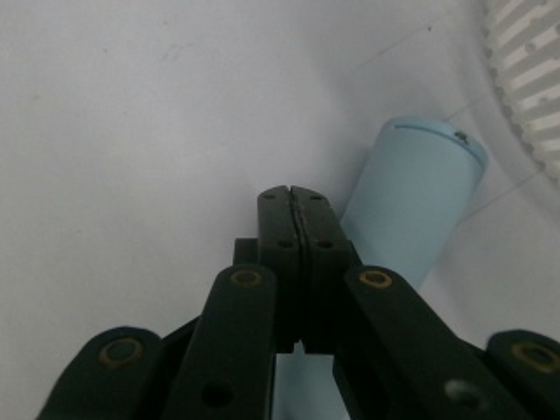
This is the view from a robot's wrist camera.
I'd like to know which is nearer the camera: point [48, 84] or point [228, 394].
point [228, 394]

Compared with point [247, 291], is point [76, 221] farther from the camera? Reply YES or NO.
YES

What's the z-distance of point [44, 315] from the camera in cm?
11.9

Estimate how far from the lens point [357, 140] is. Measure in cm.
12.5

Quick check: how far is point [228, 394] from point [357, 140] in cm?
9.6

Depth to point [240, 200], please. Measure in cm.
12.3

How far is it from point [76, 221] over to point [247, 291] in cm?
8.0

